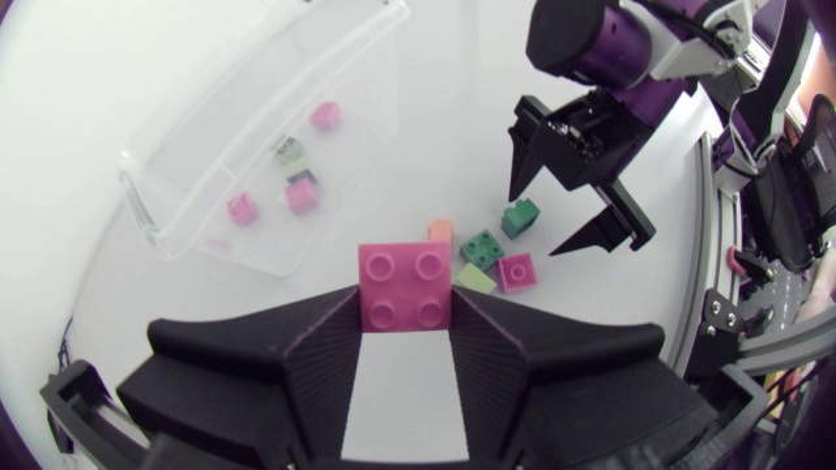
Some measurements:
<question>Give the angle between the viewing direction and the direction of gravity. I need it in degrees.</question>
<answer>22 degrees</answer>
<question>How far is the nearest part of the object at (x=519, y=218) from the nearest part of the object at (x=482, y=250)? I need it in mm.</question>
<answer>16 mm</answer>
